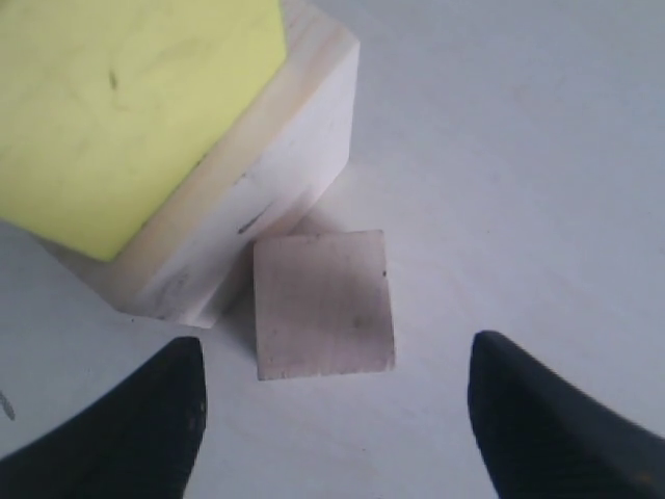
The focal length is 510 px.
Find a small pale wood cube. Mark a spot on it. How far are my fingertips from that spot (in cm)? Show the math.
Where the fingertips would meet: pixel (337, 373), depth ≈ 12.0 cm
Small pale wood cube: pixel (324, 317), depth ≈ 14.3 cm
Forward = object depth − fingertip depth = 14.3 − 12.0 = 2.3 cm
Right of the fingertips ≈ -0.3 cm
Down from the fingertips ≈ -0.9 cm
Straight-line distance = √(forward² + right² + down²) = √(2.3² + (-0.3)² + (-0.9)²) = 2.5 cm
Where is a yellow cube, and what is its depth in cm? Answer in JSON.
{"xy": [121, 90], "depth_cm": 7.6}
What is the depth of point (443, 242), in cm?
18.8
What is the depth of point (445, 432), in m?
0.174
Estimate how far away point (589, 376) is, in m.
0.177
